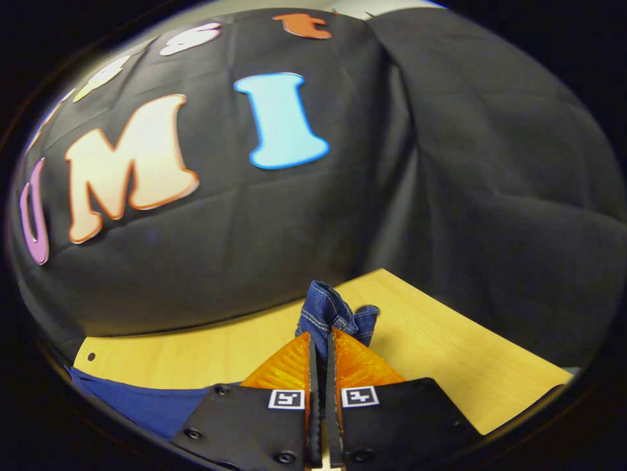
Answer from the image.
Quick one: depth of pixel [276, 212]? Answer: It's roughly 38.6 centimetres from the lens.
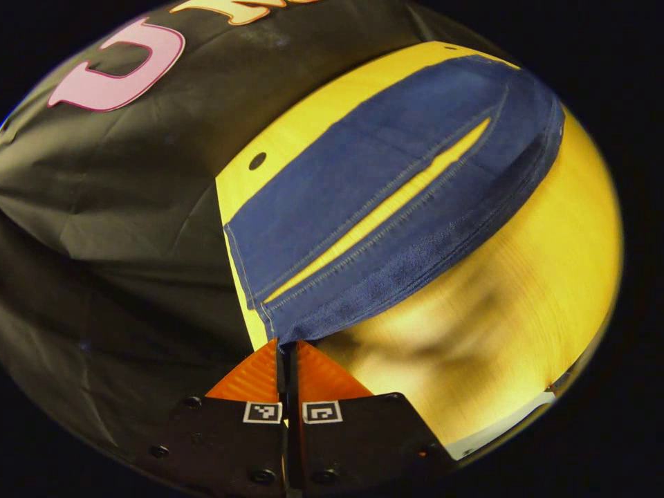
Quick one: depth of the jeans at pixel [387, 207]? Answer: It's roughly 19.9 centimetres from the lens.
